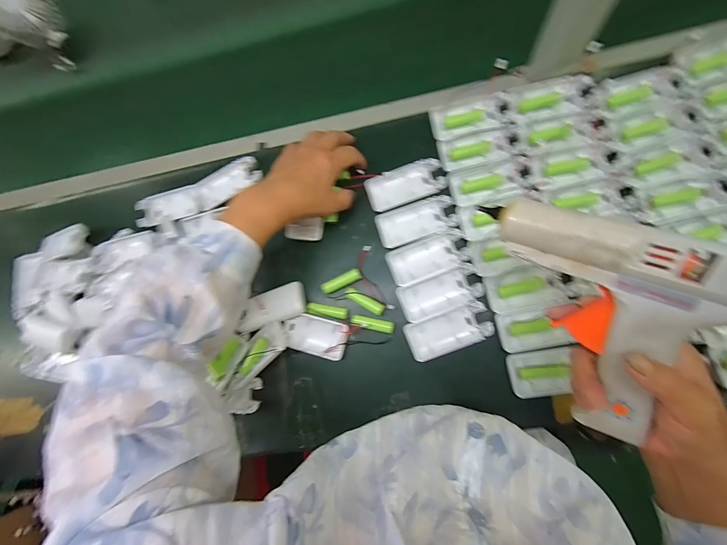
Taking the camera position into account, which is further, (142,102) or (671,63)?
(142,102)

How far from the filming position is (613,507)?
0.243m

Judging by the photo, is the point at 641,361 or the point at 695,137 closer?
the point at 641,361

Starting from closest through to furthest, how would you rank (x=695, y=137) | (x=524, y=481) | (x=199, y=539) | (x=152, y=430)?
1. (x=199, y=539)
2. (x=152, y=430)
3. (x=524, y=481)
4. (x=695, y=137)

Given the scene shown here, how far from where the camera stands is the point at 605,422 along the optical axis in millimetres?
252

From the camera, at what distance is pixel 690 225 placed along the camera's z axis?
1.086ft

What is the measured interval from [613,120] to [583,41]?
10.0 centimetres

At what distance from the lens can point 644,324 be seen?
0.735 feet

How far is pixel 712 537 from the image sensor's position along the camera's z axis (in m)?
0.240

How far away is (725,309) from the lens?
196mm

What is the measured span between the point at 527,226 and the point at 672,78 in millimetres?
308

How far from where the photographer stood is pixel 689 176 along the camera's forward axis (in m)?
0.339

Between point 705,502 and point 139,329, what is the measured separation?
45.8 cm

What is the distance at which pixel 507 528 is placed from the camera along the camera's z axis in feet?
0.731

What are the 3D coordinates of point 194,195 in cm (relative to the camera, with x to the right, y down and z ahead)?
(-24.4, -11.1, 44.7)

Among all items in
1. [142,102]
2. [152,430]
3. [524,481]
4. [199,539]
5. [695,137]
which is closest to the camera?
[199,539]

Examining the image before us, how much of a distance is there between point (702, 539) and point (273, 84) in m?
0.759

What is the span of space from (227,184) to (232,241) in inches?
7.86

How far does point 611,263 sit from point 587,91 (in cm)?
27.0

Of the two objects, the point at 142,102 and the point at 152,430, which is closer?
the point at 152,430

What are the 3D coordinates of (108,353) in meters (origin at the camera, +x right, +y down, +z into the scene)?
(-0.190, 0.060, 0.229)

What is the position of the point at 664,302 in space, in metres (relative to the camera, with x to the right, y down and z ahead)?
(0.209, 0.021, 0.214)

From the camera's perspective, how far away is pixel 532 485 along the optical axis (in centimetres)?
25.0
